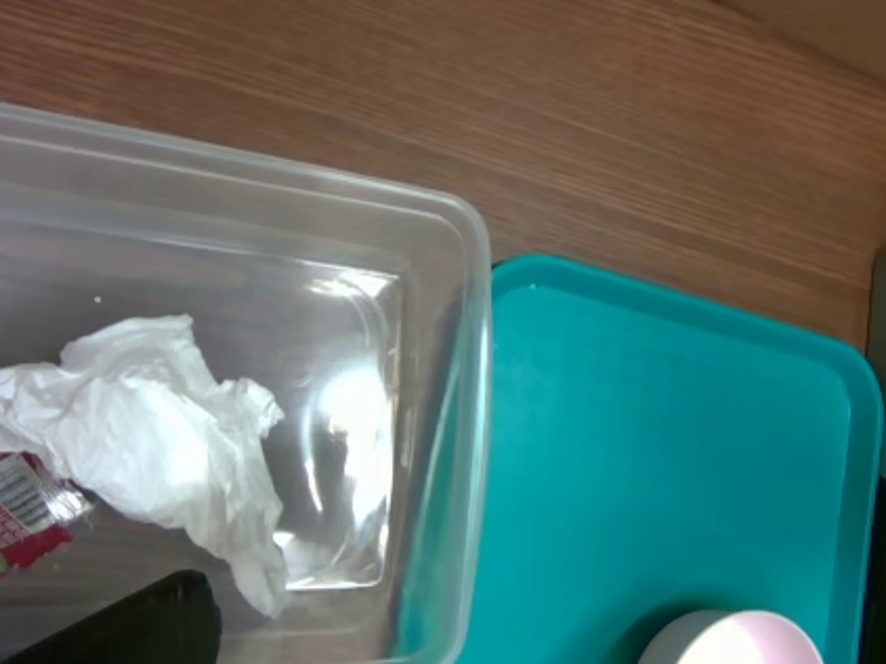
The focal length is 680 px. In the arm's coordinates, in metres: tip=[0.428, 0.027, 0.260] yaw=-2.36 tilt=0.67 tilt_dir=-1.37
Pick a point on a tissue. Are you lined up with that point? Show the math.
Tissue: pixel (127, 417)
Spot straight below the gripper: (331, 479)
Offset right in the image ≈ -0.081 m
Offset up in the image ≈ 0.029 m
Image right, in the arm's axes = (cos(yaw), sin(yaw)) = (cos(-2.36), sin(-2.36)) = (-0.710, -0.704)
Image up, in the arm's axes = (-sin(yaw), cos(yaw)) = (0.704, -0.710)
Move = offset right * image right + offset up * image up = -0.081 * (-0.710, -0.704) + 0.029 * (0.704, -0.710) = (0.078, 0.036) m
New position = tip + move = (0.428, 0.027) + (0.078, 0.036) = (0.506, 0.063) m
Length of the move = sqrt(0.078^2 + 0.036^2) = 0.086 m
Lined up (within 0.02 m)? 0.086 >= 0.02, so no
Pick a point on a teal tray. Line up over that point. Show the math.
Teal tray: pixel (685, 415)
Spot straight below the gripper: (331, 479)
Offset right in the image ≈ 0.207 m
Offset up in the image ≈ 0.035 m
Image right, in the arm's axes = (cos(yaw), sin(yaw)) = (cos(-2.36), sin(-2.36)) = (-0.710, -0.704)
Image up, in the arm's axes = (-sin(yaw), cos(yaw)) = (0.704, -0.710)
Move = offset right * image right + offset up * image up = 0.207 * (-0.710, -0.704) + 0.035 * (0.704, -0.710) = (-0.122, -0.171) m
New position = tip + move = (0.428, 0.027) + (-0.122, -0.171) = (0.306, -0.144) m
Length of the move = sqrt((-0.122)^2 + (-0.171)^2) = 0.210 m
Lined up before the move (within 0.02 m)? 0.210 >= 0.02, so no
